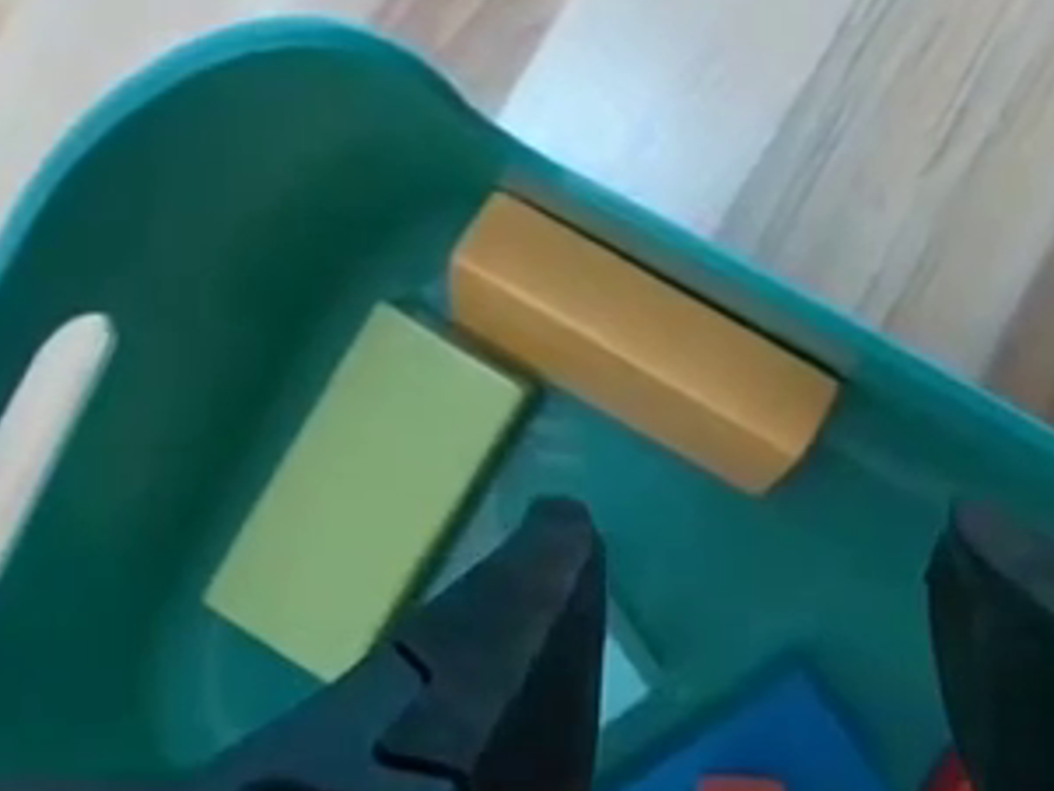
(1) If this photo were mirrored by mistake, on which side of the yellow-orange block near (558,299) would the green block near (393,446) appear, left or right?
Solution: right
(2) To tow the yellow-orange block near (558,299) farther from the green block near (393,446), which way should the robot drag it, left or right?
Solution: right
(3) Cropping in from just one edge, from which edge, top or bottom, would the green block near (393,446) survive longer than the yellow-orange block near (558,299)?
Solution: top
